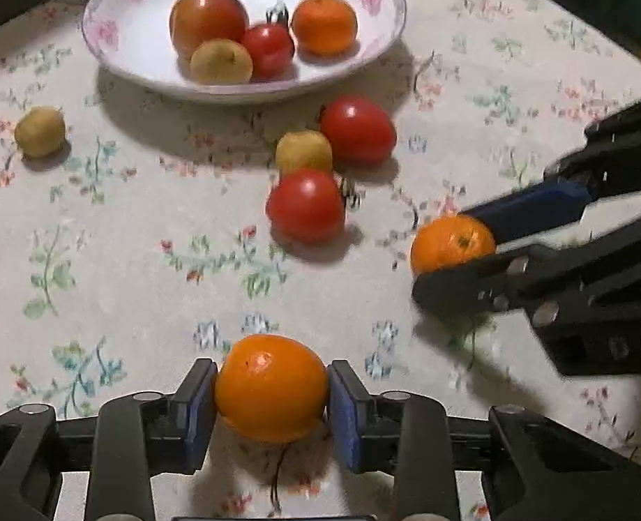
Looking at this photo, what's the depth of the orange mandarin at pixel (x=270, y=388)? [cm]
=> about 13.6 cm
What depth would a depth sensor at the camera report for the point at (x=501, y=137)? [cm]
=> about 25.6 cm
Verify: the point at (x=509, y=144) has smaller depth from the camera than the point at (x=367, y=128). Reply YES or NO.
=> NO
From the point at (x=509, y=144), how far is the point at (x=83, y=171)? [cm]
=> about 21.2 cm
Can you tell how far the point at (x=56, y=137) is from the camera? [cm]
=> about 22.3 cm
